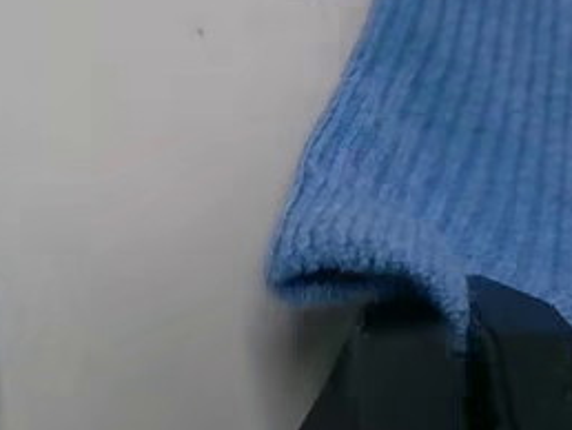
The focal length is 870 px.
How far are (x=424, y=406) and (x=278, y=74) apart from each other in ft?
0.191

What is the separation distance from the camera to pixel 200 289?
0.102m

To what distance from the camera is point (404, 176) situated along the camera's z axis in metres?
0.102

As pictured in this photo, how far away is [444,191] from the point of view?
103mm

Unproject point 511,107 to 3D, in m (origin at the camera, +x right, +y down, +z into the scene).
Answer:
(0.029, -0.014, 0.111)

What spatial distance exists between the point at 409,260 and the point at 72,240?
0.040 meters

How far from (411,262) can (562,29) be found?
0.052 meters

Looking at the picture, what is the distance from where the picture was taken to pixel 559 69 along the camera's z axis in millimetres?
115

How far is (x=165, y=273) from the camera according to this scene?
0.102 m

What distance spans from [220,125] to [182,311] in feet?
0.078

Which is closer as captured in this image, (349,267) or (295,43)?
(349,267)

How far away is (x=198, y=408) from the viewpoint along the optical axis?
0.098m

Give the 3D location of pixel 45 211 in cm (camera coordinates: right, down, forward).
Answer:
(-2.7, 0.0, 10.1)

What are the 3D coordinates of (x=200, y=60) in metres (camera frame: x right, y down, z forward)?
(-0.011, -0.019, 0.111)

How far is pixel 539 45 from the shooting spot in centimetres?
11.5

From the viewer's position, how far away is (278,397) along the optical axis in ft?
0.330

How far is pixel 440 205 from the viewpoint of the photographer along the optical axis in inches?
4.03

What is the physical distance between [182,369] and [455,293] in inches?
1.36
